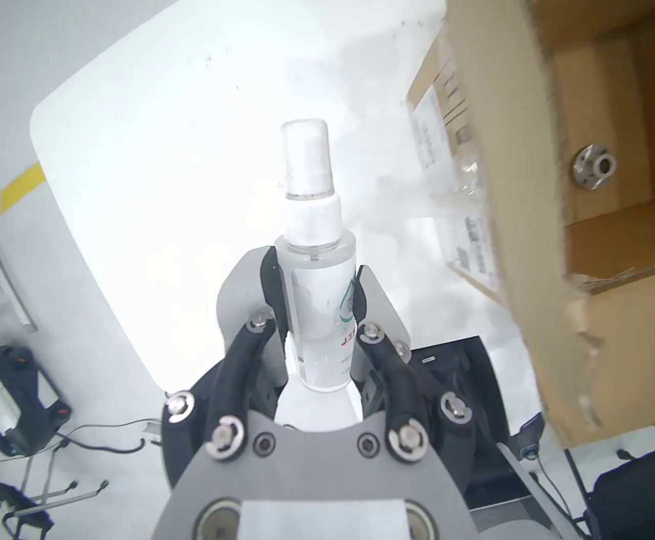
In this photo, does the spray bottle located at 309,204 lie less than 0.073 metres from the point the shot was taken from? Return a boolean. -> false
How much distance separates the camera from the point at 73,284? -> 1.207 metres
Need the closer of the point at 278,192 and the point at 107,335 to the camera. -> the point at 278,192
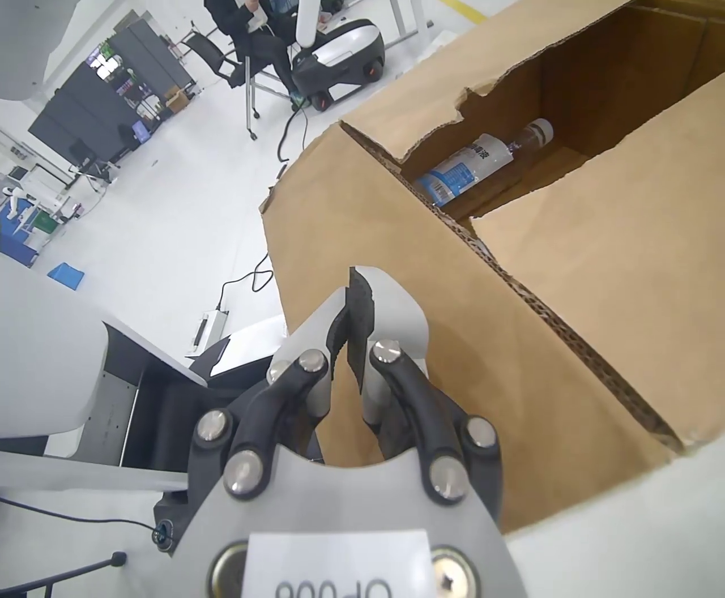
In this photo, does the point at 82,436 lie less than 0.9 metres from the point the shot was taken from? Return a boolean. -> true
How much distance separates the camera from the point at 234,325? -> 1.342 metres
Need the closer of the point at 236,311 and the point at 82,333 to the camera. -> the point at 82,333
